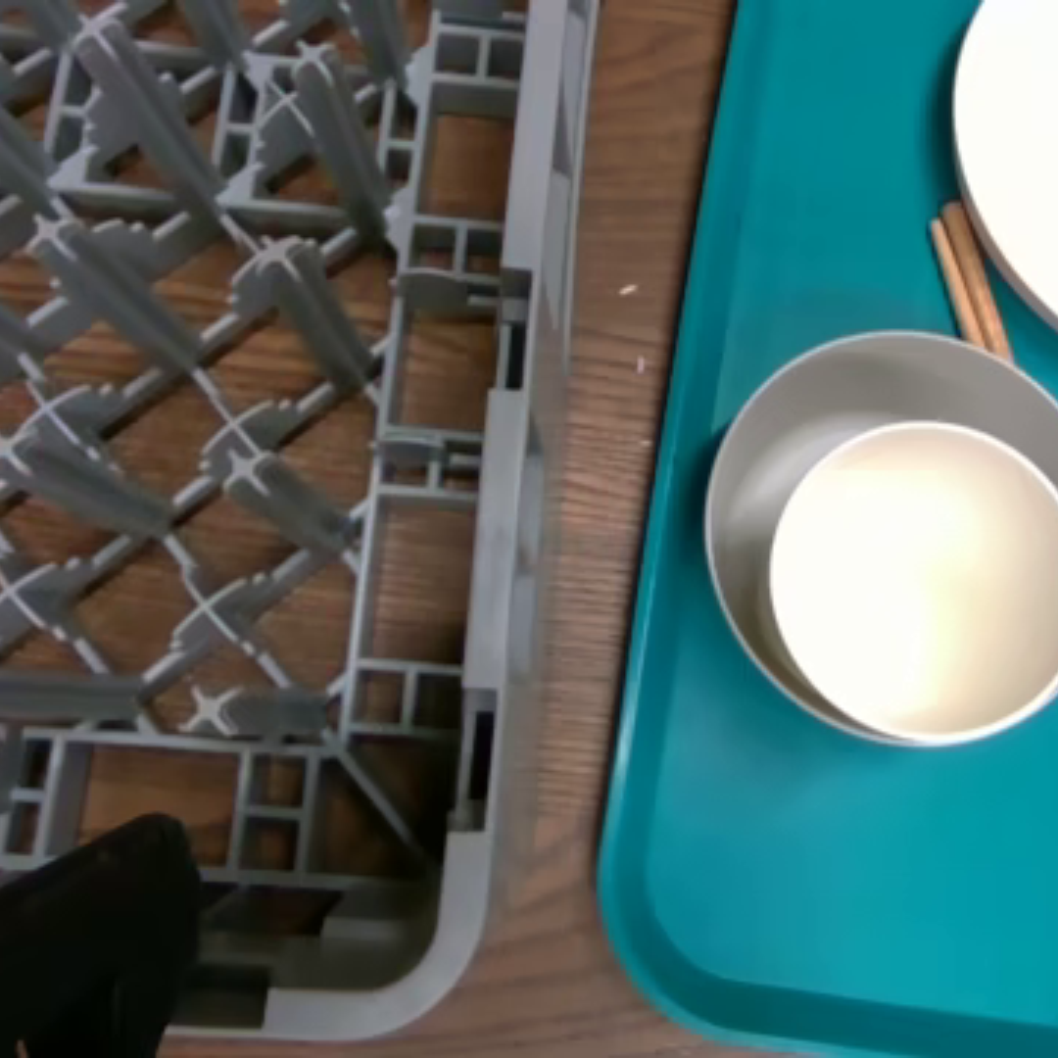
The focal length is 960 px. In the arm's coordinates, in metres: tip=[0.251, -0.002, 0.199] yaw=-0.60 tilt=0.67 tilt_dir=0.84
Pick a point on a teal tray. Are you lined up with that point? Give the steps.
Teal tray: pixel (853, 886)
Going straight down, the gripper lands at: (585, 775)
Offset right in the picture ≈ 0.084 m
Offset up in the picture ≈ -0.034 m
Picture right, in the arm's axes = (cos(yaw), sin(yaw)) = (cos(-0.60), sin(-0.60)) = (0.825, -0.565)
Picture up, in the arm's axes = (-sin(yaw), cos(yaw)) = (0.565, 0.825)
Move = offset right × picture right + offset up × picture up = 0.084 × (0.825, -0.565) + (-0.034) × (0.565, 0.825) = (0.050, -0.076) m
Target = tip + move = (0.251, -0.002) + (0.050, -0.076) = (0.301, -0.078) m
Distance to move = √(0.050² + (-0.076)²) = 0.091 m
Lined up (within 0.02 m)? 0.091 ≥ 0.02, so no
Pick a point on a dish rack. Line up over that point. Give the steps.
Dish rack: pixel (19, 468)
Going straight down, the gripper lands at: (585, 775)
Offset right in the picture ≈ -0.128 m
Offset up in the picture ≈ 0.067 m
Picture right, in the arm's axes = (cos(yaw), sin(yaw)) = (cos(-0.60), sin(-0.60)) = (0.825, -0.565)
Picture up, in the arm's axes = (-sin(yaw), cos(yaw)) = (0.565, 0.825)
Move = offset right × picture right + offset up × picture up = -0.128 × (0.825, -0.565) + 0.067 × (0.565, 0.825) = (-0.068, 0.128) m
Target = tip + move = (0.251, -0.002) + (-0.068, 0.128) = (0.183, 0.126) m
Distance to move = √((-0.068)² + 0.128²) = 0.145 m
Lined up to begin with (within 0.02 m)? 0.145 ≥ 0.02, so no
